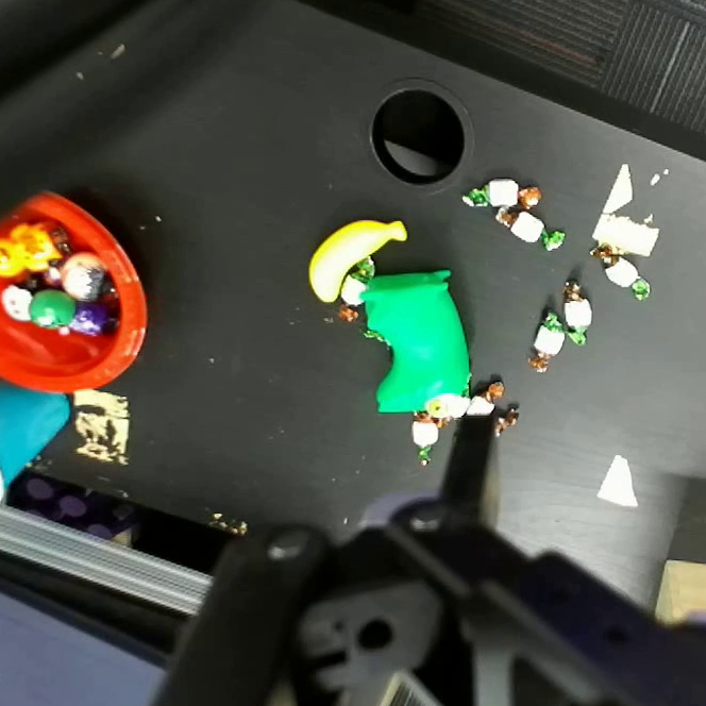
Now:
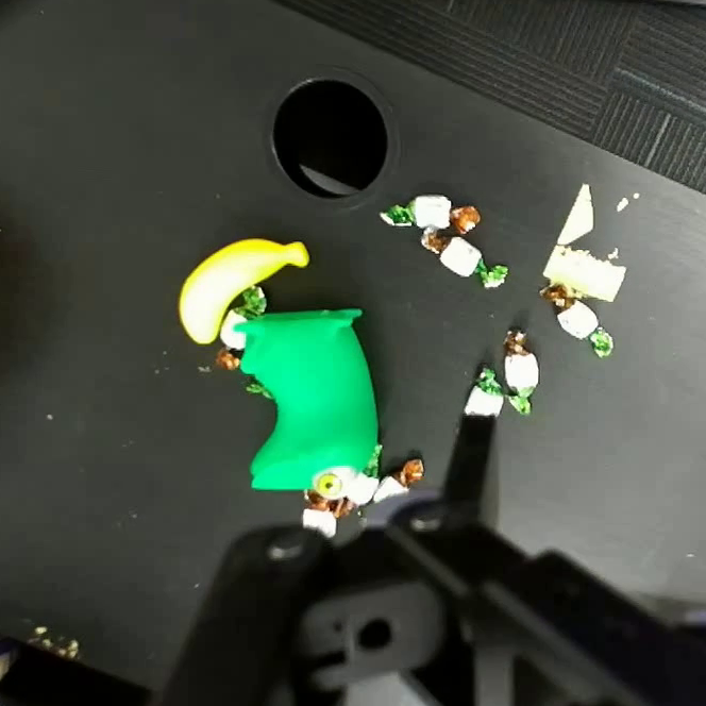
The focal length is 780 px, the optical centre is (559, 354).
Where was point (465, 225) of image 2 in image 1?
[529, 202]
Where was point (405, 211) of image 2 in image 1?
[482, 193]
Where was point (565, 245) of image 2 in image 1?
[609, 213]
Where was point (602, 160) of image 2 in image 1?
[637, 143]
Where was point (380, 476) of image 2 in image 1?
[470, 396]
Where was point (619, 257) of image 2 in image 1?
[653, 221]
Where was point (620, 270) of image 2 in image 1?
[654, 231]
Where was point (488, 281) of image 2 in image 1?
[550, 245]
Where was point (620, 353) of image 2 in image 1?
[655, 296]
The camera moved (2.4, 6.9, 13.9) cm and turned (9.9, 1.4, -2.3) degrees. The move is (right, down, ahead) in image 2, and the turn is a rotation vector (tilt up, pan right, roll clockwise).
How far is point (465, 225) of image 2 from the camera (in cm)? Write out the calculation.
In image 1: (529, 202)
Lens distortion: small
Corrected for the turn = (529, 202) rotated by (-9.9, -1.4, 2.3) degrees = (514, 337)
Shift in y = 337 − 225 = 112 px
Pixels from centre = 337 − 354 = -17 px
Depth = (focal length × move down − pixels from centre × move ahead) ÷ shift = (780 × 6.9 − (-17) × 13.9) ÷ 112 = (5382 − (-236.3)) ÷ 112 = 5618.3 ÷ 112 = 50.2 cm
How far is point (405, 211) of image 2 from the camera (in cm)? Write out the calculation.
In image 1: (482, 193)
Lens distortion: small
Corrected for the turn = (482, 193) rotated by (-9.9, -1.4, 2.3) degrees = (468, 326)
Shift in y = 326 − 211 = 115 px
Pixels from centre = 326 − 354 = -28 px
Depth = (focal length × move down − pixels from centre × move ahead) ÷ shift = (780 × 6.9 − (-28) × 13.9) ÷ 115 = (5382 − (-389.2)) ÷ 115 = 5771.2 ÷ 115 = 50.2 cm
